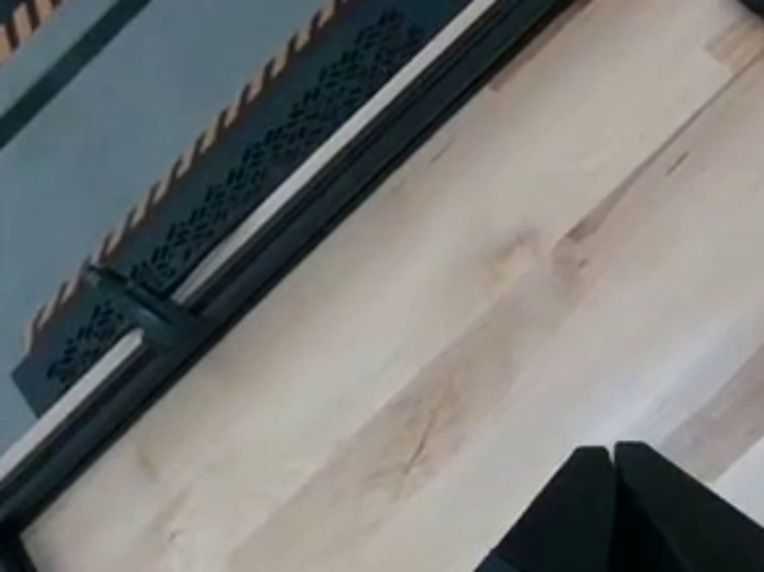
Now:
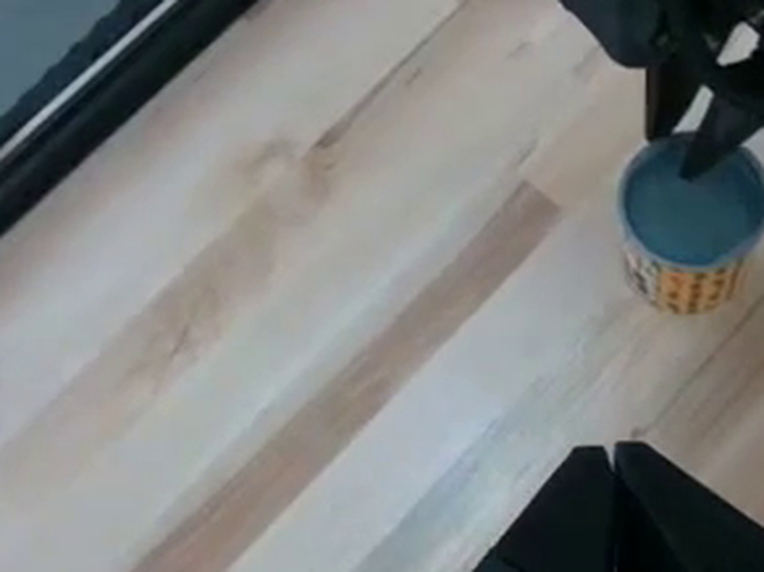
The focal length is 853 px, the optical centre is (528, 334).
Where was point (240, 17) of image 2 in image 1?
[485, 85]
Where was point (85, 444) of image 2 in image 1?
[320, 554]
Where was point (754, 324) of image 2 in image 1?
out of view
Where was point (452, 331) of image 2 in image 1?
[718, 472]
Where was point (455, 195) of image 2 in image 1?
[725, 307]
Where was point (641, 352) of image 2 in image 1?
out of view
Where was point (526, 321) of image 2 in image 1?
out of view
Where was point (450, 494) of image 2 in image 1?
out of view
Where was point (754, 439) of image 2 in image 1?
out of view
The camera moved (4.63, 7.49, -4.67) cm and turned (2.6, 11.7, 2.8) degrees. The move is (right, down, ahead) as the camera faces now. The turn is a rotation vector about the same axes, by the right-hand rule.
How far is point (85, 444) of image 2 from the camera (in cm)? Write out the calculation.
In image 1: (320, 554)
Lens distortion: small
Corrected for the turn = (320, 554) rotated by (-2.6, -11.7, -2.8) degrees = (132, 629)
Parallax in y = 629 - 444 = 185 px
Pixels from centre = 629 - 334 = 295 px
Depth = (focal length · move down - pixels from centre · move ahead) / parallax = (853 · 7.49 - 295 · (-4.67)) / 185 = (6388.97 - (-1377.65)) / 185 = 7766.62 / 185 = 42.0 cm
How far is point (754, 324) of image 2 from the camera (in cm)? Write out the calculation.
In image 1: out of view, so can't triangulate
Estimated depth ≈ 40.0 cm
